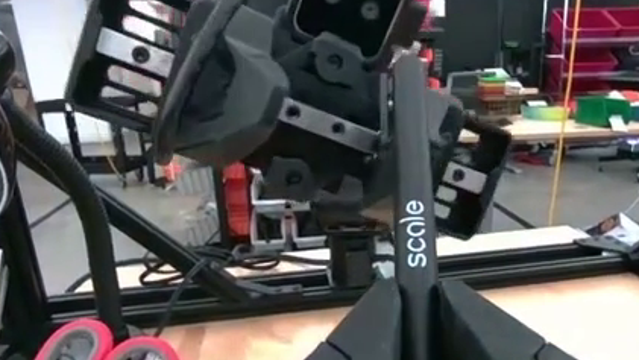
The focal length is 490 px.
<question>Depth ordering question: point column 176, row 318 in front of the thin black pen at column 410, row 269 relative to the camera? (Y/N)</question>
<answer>N</answer>
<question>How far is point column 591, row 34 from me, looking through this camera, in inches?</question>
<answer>Its depth is about 158.2 inches.</answer>
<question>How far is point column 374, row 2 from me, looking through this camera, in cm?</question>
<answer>Roughly 22.3 centimeters from the viewpoint.</answer>
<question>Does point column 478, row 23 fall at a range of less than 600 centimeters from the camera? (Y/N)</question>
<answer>Y</answer>
